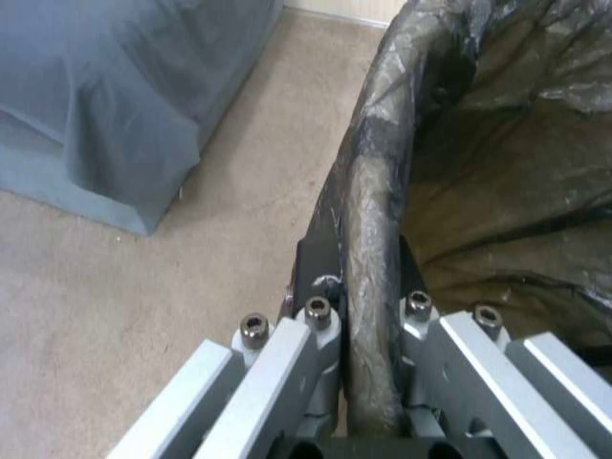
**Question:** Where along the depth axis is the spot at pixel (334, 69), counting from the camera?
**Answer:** around 34.3 inches

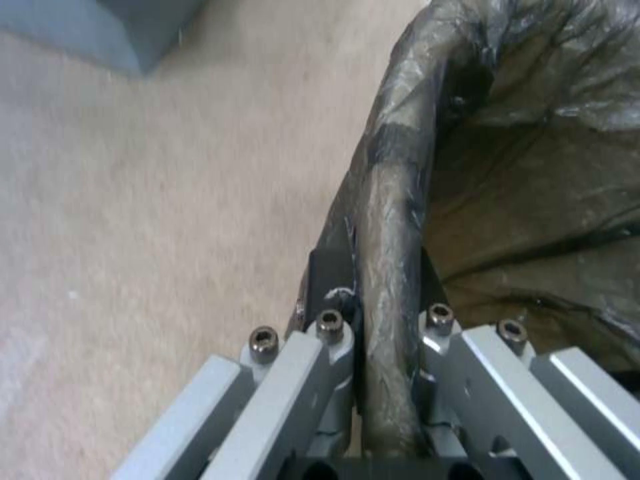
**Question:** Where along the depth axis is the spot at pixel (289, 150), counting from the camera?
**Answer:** around 19.8 inches

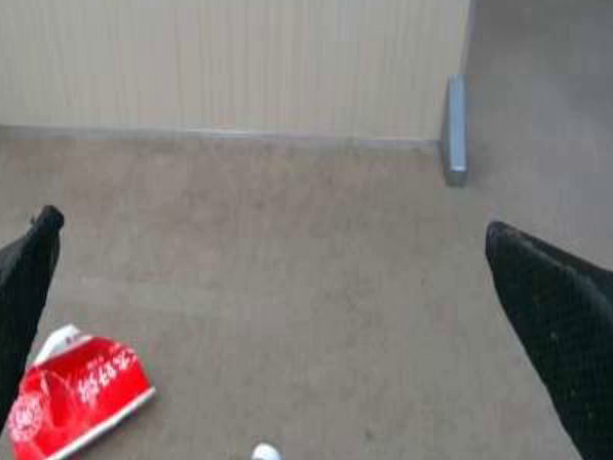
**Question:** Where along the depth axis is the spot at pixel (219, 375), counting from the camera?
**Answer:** around 24.8 inches

